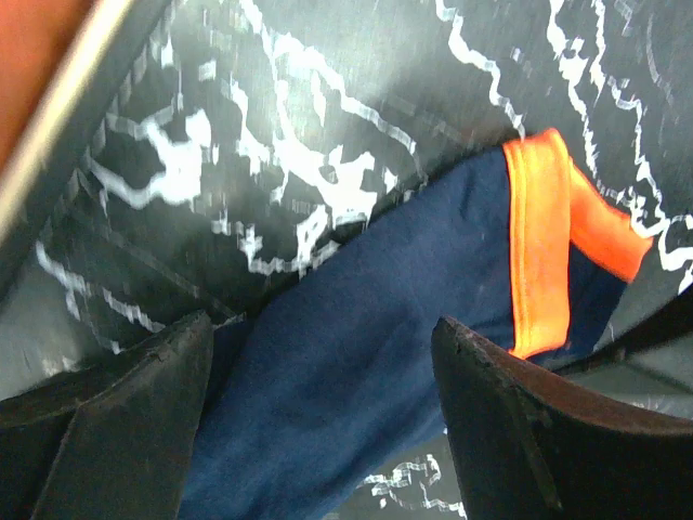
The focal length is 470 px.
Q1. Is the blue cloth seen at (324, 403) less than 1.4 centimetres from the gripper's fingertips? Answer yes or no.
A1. No

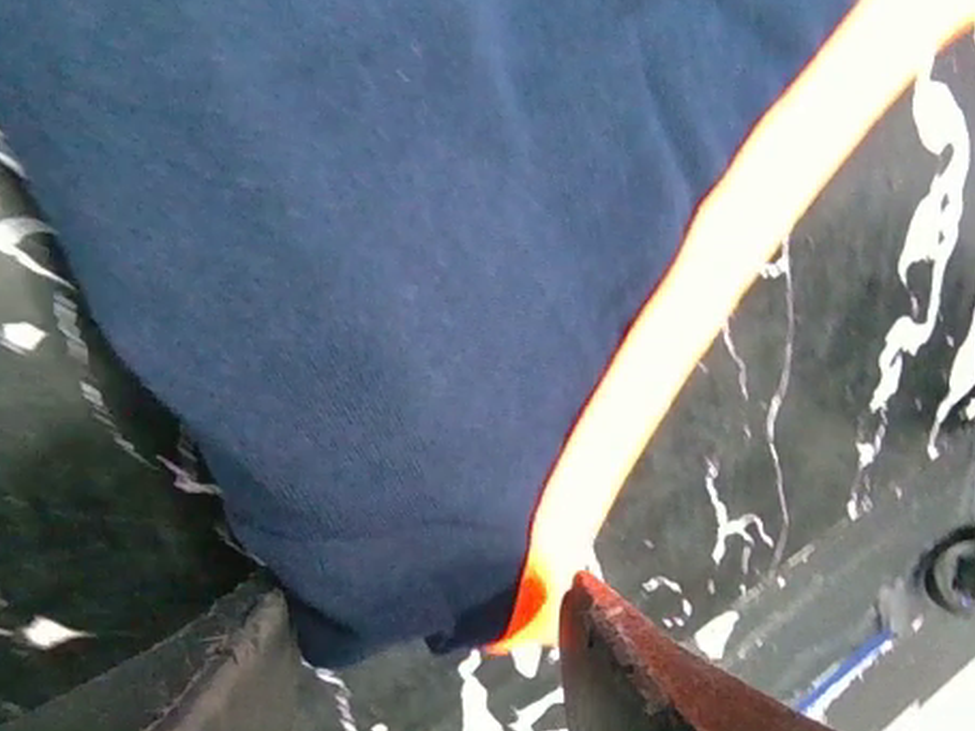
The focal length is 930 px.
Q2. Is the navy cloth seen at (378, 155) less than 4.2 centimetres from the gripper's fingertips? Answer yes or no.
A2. No

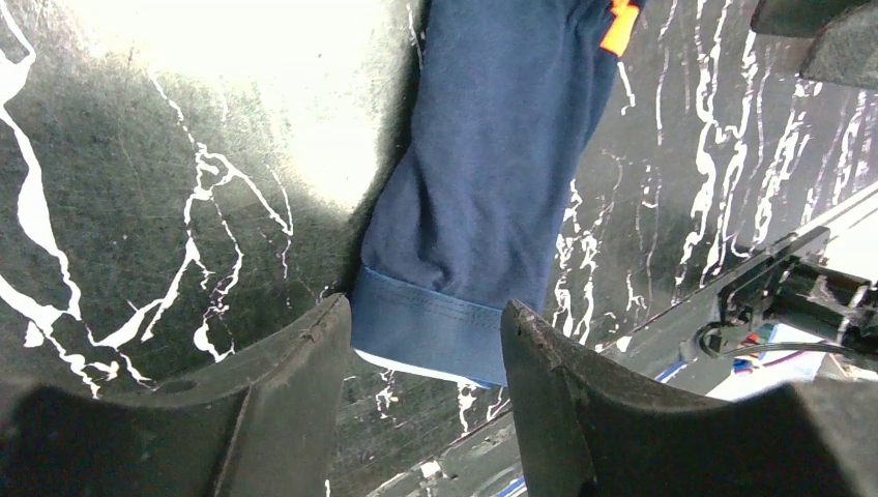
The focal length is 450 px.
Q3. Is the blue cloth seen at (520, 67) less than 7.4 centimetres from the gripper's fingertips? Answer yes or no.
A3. No

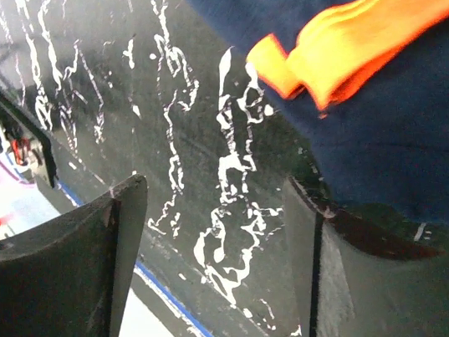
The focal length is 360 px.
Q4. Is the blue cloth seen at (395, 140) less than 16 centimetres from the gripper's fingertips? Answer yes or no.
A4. Yes

